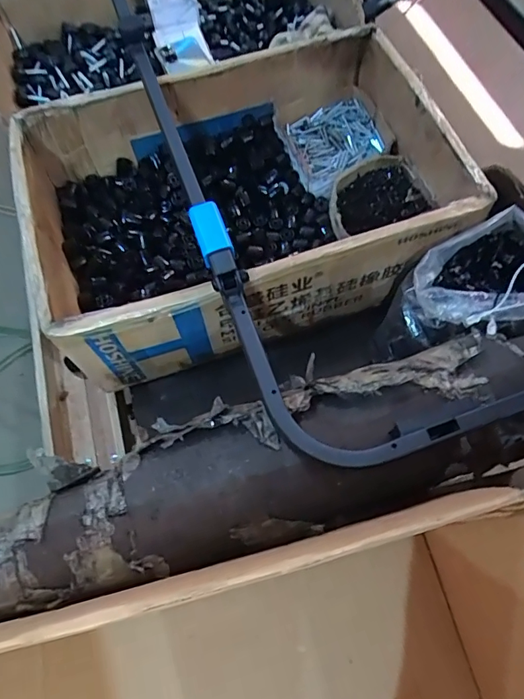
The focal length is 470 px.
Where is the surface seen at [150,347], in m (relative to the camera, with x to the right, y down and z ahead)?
(-0.128, -0.003, 0.545)

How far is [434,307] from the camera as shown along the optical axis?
499 millimetres

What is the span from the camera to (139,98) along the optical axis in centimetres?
61.5

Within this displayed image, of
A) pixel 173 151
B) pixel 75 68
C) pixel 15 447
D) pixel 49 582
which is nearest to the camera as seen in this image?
pixel 49 582

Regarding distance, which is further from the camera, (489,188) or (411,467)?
(489,188)

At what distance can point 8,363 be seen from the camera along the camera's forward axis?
1394 mm

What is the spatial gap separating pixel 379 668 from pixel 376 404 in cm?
29.8

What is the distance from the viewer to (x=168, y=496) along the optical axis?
0.401 m

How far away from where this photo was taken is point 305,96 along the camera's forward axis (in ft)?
2.288

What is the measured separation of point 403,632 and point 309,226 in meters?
0.512

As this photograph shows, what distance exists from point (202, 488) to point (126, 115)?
0.512m

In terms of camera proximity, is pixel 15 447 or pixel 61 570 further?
pixel 15 447

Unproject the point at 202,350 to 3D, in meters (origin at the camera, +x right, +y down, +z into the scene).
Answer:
(-0.076, 0.001, 0.603)

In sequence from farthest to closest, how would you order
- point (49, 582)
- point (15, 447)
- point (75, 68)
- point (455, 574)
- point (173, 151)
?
point (15, 447) → point (75, 68) → point (173, 151) → point (455, 574) → point (49, 582)

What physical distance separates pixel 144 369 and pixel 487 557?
41.6 cm

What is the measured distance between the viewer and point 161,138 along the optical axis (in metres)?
0.689

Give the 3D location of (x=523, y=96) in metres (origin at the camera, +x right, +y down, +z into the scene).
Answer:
(0.815, -0.790, 1.458)

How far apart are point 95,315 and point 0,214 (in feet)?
5.111

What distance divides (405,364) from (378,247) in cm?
14.1

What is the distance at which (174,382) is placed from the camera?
66.3 cm

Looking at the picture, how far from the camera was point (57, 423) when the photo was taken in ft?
2.113

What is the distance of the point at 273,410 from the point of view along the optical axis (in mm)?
392

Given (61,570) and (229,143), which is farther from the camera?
(229,143)
